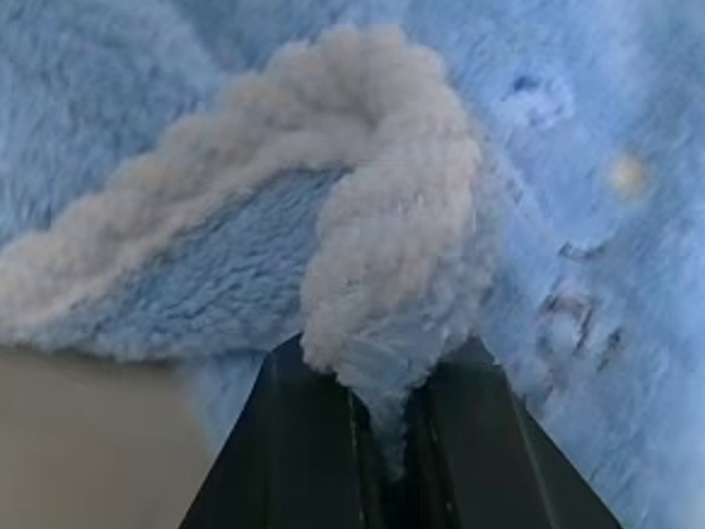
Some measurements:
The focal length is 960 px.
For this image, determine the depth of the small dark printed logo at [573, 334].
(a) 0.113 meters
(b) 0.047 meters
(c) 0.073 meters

a

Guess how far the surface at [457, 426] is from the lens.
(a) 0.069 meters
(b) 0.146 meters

a

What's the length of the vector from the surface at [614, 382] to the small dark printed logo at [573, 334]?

0.007 meters

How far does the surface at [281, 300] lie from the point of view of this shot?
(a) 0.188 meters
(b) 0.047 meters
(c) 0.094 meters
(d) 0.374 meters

c

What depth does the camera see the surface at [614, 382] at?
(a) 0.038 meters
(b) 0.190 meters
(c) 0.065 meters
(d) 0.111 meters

d

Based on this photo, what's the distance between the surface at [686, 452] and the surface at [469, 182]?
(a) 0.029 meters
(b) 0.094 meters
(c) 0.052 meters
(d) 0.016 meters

c

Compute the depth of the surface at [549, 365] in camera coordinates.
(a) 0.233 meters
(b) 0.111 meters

b

